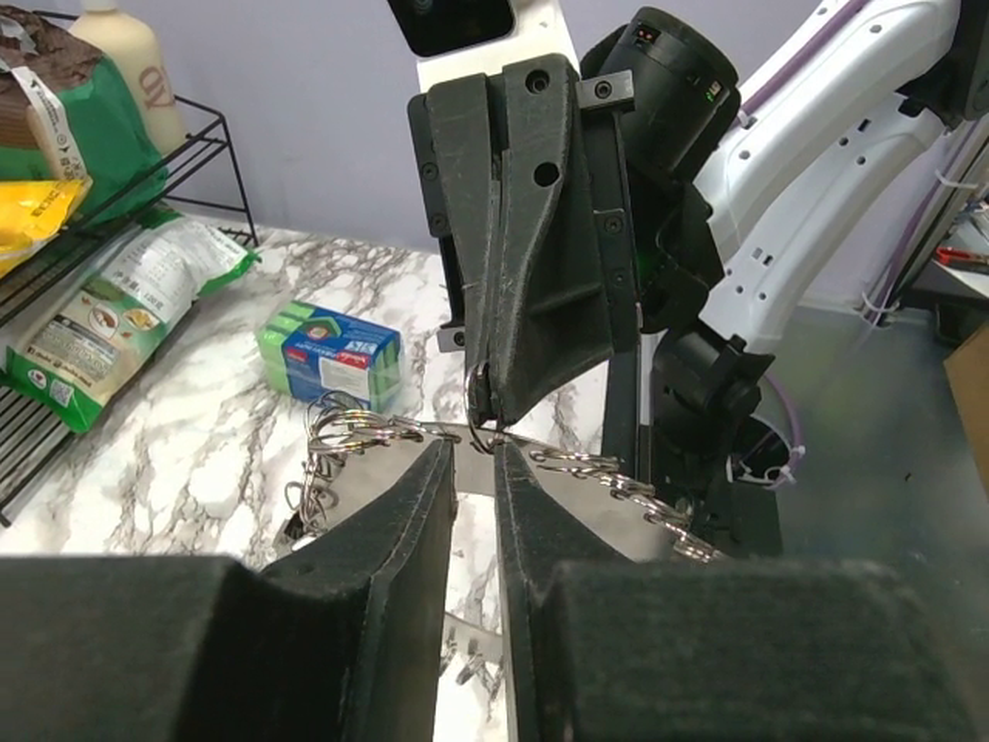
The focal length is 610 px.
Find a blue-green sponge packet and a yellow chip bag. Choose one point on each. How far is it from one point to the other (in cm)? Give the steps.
Blue-green sponge packet: pixel (317, 351), depth ≈ 54.8 cm
Yellow chip bag: pixel (36, 207), depth ≈ 46.9 cm
Offset in the image plane ≈ 22.7 cm
Depth offset = 54.8 − 46.9 = 7.9 cm
Distance = √(offset in the image plane² + depth offset²) = √(22.7² + 7.9²) = 24.0 cm
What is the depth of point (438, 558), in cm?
10.8
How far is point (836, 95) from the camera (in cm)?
33.1
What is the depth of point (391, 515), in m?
0.095
